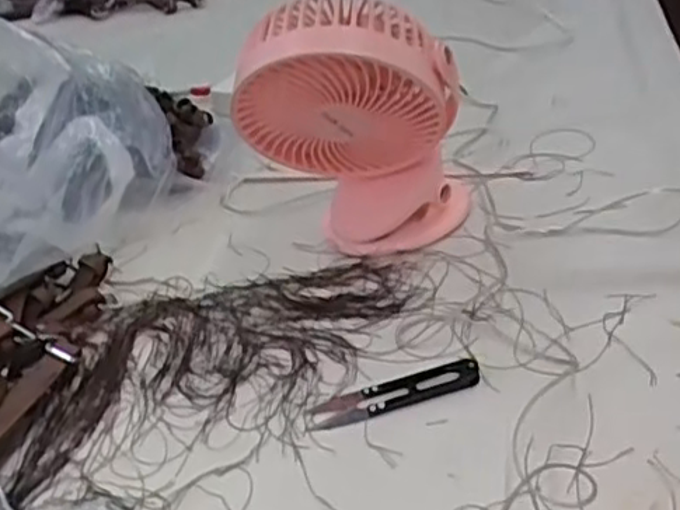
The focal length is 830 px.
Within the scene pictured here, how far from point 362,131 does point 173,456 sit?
231 millimetres

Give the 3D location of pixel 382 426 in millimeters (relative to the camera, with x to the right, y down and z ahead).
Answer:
(23, 95, 458)

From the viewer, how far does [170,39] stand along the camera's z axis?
3.603 feet

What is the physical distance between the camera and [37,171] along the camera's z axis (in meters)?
0.578

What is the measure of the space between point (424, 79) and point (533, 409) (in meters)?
0.198

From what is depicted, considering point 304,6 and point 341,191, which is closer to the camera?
point 304,6

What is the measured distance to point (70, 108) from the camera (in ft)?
1.952

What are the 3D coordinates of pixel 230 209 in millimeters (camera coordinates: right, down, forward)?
(-88, -37, 665)

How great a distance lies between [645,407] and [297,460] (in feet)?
0.627

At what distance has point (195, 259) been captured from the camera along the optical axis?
631mm

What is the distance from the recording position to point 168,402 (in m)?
0.499

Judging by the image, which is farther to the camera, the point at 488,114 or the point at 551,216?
the point at 488,114

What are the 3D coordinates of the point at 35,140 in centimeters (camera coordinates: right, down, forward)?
(-22.3, -8.4, 61.2)

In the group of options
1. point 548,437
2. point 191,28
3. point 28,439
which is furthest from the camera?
point 191,28

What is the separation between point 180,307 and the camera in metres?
0.555

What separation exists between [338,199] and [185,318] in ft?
0.444

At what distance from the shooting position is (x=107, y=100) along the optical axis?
0.615 metres

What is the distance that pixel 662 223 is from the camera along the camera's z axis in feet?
1.812

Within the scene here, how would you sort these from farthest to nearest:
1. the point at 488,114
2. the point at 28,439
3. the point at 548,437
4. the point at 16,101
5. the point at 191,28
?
the point at 191,28, the point at 488,114, the point at 16,101, the point at 28,439, the point at 548,437

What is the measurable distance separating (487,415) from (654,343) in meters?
0.111

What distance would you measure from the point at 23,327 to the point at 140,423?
11.3 centimetres

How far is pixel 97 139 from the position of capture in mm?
593

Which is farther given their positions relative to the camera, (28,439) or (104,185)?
(104,185)
